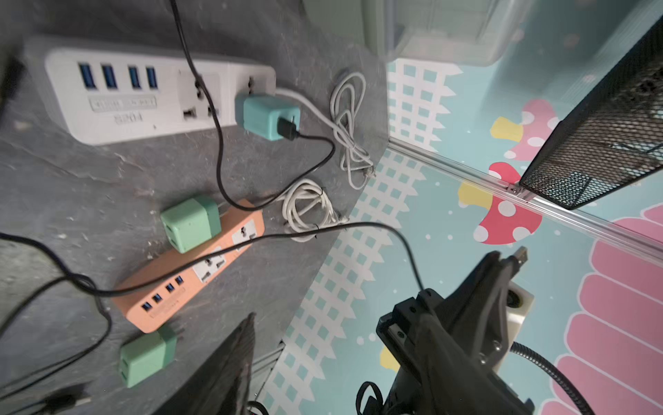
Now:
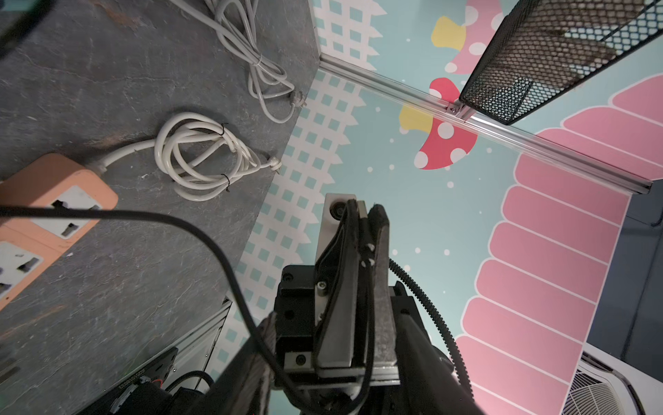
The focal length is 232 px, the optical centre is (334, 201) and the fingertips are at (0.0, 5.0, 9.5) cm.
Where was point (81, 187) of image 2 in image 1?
[254, 220]
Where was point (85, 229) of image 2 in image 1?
[246, 247]
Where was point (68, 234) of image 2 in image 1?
[239, 249]
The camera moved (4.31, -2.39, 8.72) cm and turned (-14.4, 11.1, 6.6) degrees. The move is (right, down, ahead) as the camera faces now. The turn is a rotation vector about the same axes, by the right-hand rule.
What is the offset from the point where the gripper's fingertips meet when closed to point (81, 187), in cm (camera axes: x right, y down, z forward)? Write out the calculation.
Match in image 1: (254, 220)
Lens distortion: small
Without the rotation = (254, 220) rotated by (14.4, -11.1, -6.6) degrees = (198, 173)
Parallax in x = 198 − 81 = 117 px
Pixels from centre = 198 − 334 = -136 px
Depth = (focal length × move right − pixels from centre × move ahead) / parallax = (232 × 4.31 − (-136) × 8.72) / 117 = (999.92 − (-1185.92)) / 117 = 2185.84 / 117 = 18.7 cm
Right of the camera ≈ -20.5 cm
Down from the camera ≈ -1.0 cm
Offset = (right, down, depth) − fingertips = (-20.5, -1.0, 18.7) − (0.0, 5.0, 9.5) = (-20.5, -6.0, 9.2) cm
Is that point where the fingertips would close? no
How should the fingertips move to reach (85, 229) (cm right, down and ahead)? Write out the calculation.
Match in image 1: (246, 247)
Lens distortion: small
Without the rotation = (246, 247) rotated by (14.4, -11.1, -6.6) degrees = (196, 203)
Parallax in x = 196 − 85 = 111 px
Pixels from centre = 196 − 334 = -138 px
Depth = (focal length × move right − pixels from centre × move ahead) / parallax = (232 × 4.31 − (-138) × 8.72) / 111 = (999.92 − (-1203.36)) / 111 = 2203.28 / 111 = 19.8 cm
Right of the camera ≈ -21.4 cm
Down from the camera ≈ 2.2 cm
Offset = (right, down, depth) − fingertips = (-21.4, 2.2, 19.8) − (0.0, 5.0, 9.5) = (-21.4, -2.8, 10.3) cm
Is that point where the fingertips would close? no
